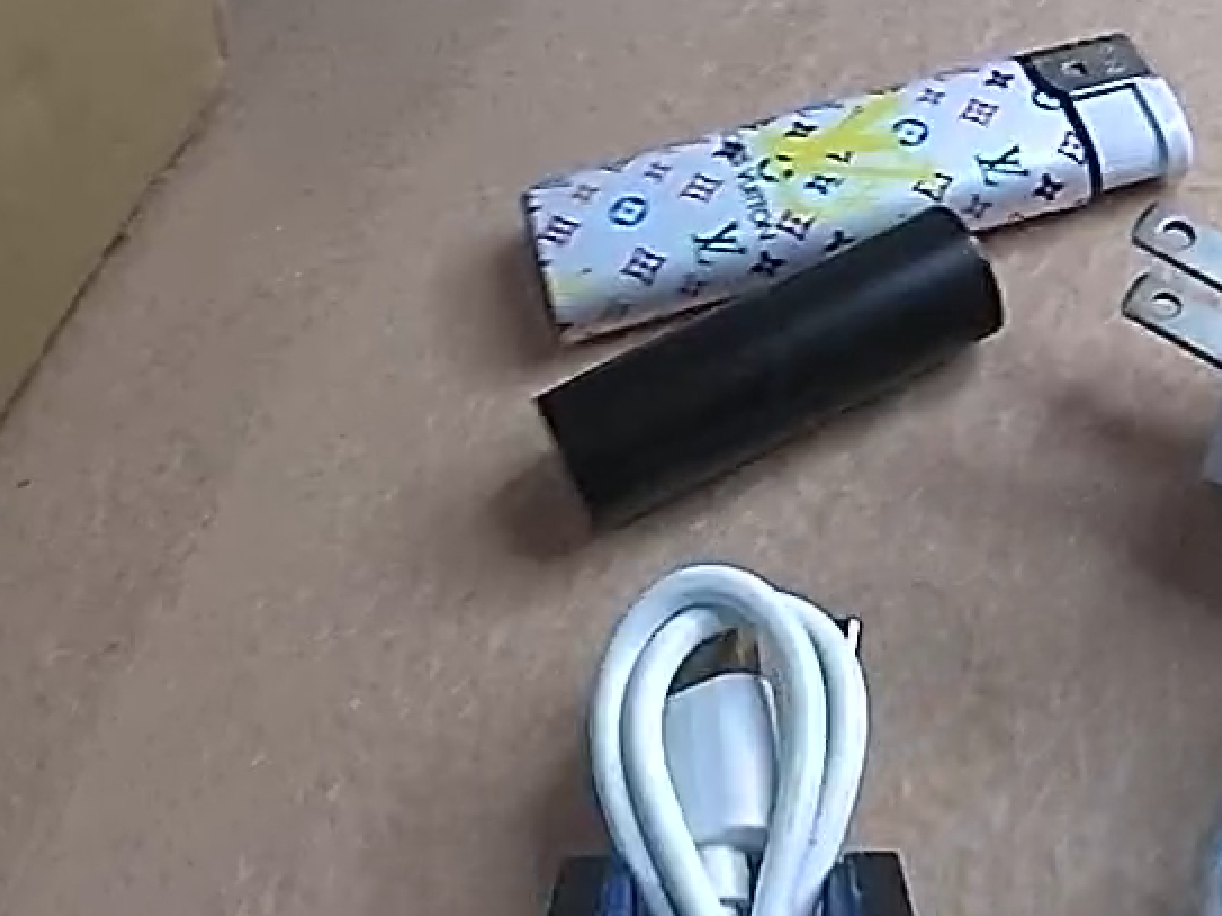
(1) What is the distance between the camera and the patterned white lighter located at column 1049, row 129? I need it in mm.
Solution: 161 mm
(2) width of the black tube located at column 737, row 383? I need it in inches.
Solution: 0.6 in
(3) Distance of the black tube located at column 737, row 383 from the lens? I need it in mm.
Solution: 148 mm
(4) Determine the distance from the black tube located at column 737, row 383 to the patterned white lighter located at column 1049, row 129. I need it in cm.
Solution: 5.2 cm
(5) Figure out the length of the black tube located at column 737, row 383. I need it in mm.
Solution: 51 mm
